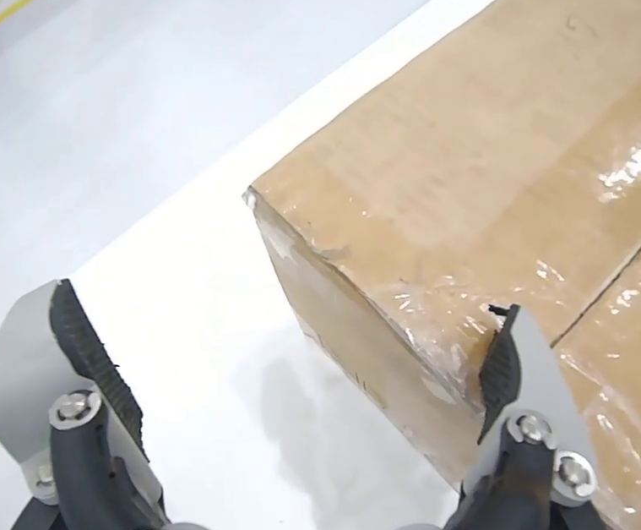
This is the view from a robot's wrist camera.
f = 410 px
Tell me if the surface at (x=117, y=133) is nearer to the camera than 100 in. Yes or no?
yes

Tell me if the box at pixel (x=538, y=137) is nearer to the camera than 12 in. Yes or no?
yes

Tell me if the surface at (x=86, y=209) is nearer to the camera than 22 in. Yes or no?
no

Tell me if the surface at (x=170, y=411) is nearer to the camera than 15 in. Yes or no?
yes

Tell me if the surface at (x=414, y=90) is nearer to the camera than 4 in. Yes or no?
no

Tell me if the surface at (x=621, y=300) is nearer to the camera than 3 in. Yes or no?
no

